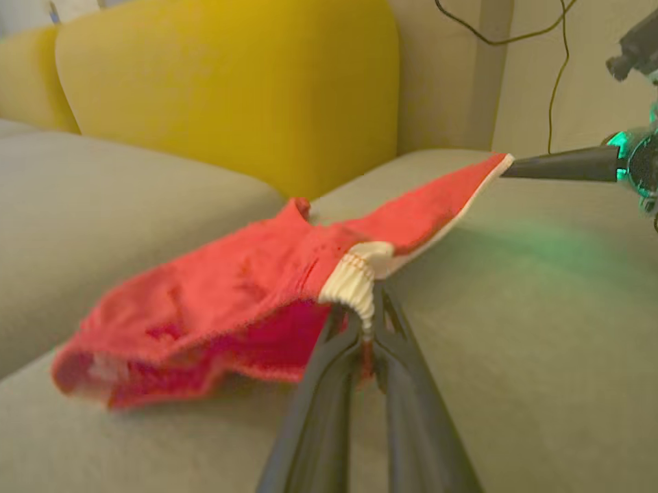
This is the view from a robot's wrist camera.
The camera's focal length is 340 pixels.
Q1. Identify the one closer to the camera: point column 116, row 249 or point column 441, row 305.
A1. point column 441, row 305

Q2. Estimate the camera's range to point column 500, row 468. Give it in inches. Round it.
A2. ~6 inches

Q3. Find the distance between point column 72, row 197 and point column 441, row 305. Give it in inches. Round it.
A3. ~25 inches

Q4. Find the distance between point column 338, row 155 and the camera. Give it in inches. Round it.
A4. ~25 inches

Q5. I need the actual distance from point column 653, row 260 to point column 338, row 155, not the on-screen one. Give it in inches. Round it.
A5. ~20 inches

